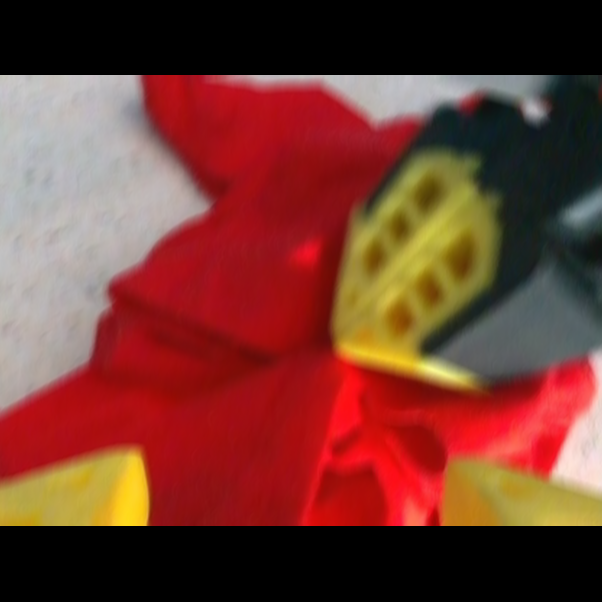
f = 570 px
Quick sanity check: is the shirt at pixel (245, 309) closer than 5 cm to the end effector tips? No.
